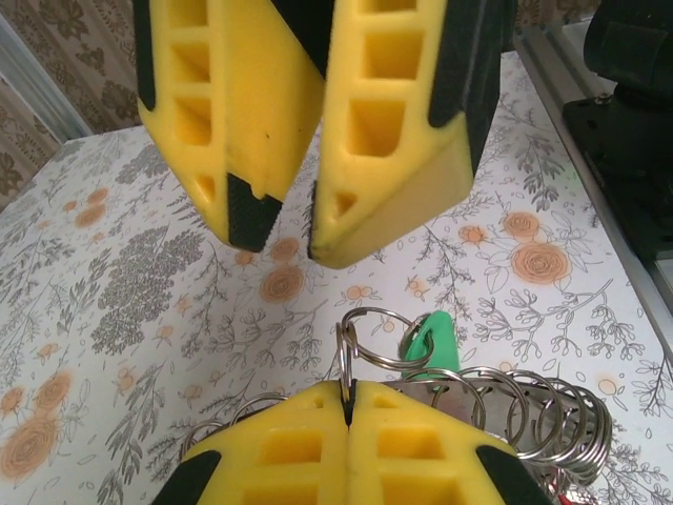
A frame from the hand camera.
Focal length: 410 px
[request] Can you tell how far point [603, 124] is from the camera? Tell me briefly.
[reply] It's roughly 37.1 centimeters from the lens.
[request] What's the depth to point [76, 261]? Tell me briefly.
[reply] Depth: 44.2 centimeters.
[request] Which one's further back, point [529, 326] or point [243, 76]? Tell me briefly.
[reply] That would be point [529, 326].
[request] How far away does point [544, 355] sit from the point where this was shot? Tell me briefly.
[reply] 25.4 centimeters.
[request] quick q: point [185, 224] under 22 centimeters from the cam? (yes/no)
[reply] no
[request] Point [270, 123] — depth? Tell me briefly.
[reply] Close to 9.8 centimeters.
